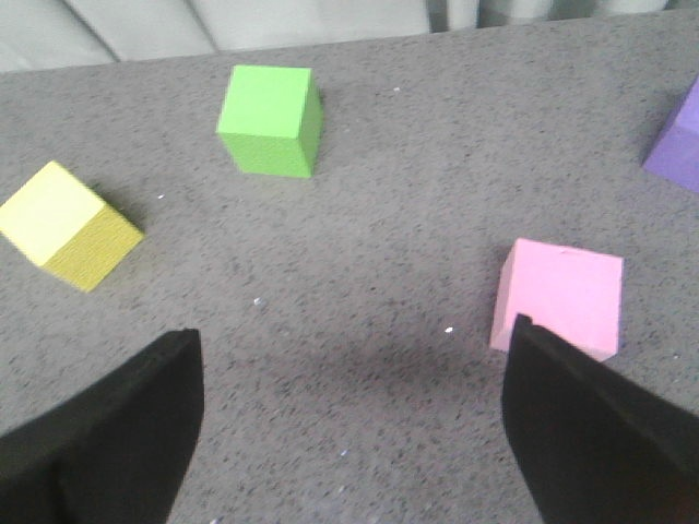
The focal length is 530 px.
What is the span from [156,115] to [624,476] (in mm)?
472

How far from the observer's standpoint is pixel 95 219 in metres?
0.373

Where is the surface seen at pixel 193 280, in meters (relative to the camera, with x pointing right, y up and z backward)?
(-0.120, -0.032, -0.410)

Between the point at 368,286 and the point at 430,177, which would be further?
the point at 430,177

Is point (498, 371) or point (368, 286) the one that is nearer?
point (498, 371)

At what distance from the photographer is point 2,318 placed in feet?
1.354

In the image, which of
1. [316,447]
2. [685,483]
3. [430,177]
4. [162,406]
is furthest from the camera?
[430,177]

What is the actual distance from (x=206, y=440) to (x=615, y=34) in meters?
0.456

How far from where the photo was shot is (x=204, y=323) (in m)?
0.395

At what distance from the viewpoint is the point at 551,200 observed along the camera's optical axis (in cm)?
40.5

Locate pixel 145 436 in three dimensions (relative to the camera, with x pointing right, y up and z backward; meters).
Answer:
(-0.033, -0.032, -0.086)

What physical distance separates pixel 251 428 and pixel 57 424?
31.0 cm

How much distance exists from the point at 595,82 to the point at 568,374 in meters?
0.418

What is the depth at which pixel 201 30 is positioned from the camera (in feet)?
1.566

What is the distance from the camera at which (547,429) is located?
9.4 centimetres

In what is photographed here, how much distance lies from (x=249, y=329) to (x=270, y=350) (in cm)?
2.3

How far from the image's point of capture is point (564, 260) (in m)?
0.325

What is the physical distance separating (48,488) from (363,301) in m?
0.330

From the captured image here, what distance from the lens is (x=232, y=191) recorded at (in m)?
0.437

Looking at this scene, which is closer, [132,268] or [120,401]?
[120,401]

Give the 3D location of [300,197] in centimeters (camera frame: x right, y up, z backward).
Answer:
(-4.0, 3.3, -42.9)

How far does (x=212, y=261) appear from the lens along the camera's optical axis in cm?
41.4

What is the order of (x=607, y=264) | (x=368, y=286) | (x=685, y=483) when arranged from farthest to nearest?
1. (x=368, y=286)
2. (x=607, y=264)
3. (x=685, y=483)
